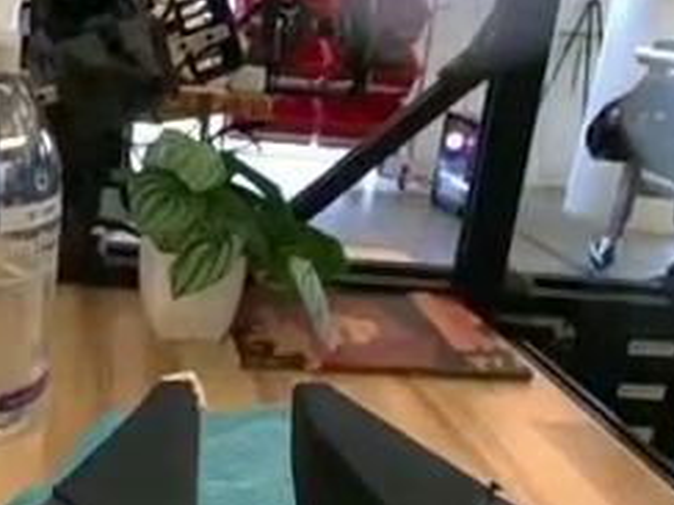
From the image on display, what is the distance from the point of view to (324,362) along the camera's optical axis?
0.550 meters

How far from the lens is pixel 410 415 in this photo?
1.674 ft

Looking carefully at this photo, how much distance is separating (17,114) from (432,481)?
36.9cm

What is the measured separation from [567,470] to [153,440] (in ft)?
1.395

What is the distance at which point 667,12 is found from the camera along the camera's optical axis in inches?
139.72

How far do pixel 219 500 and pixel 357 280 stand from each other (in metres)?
0.332

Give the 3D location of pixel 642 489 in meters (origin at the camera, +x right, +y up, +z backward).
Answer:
(0.148, -0.118, -0.474)

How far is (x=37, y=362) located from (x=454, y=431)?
225 millimetres

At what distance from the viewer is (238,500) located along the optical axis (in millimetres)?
383

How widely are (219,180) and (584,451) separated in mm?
250

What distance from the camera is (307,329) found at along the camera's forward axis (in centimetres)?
58.9

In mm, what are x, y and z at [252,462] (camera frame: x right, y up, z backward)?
(-39, -96, -408)

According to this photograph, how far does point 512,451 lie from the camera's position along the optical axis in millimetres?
488

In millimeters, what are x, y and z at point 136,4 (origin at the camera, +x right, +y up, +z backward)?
(-121, 150, -531)

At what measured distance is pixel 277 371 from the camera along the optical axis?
53.4 centimetres

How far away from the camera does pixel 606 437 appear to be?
520mm

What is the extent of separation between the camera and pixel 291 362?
1.786 ft
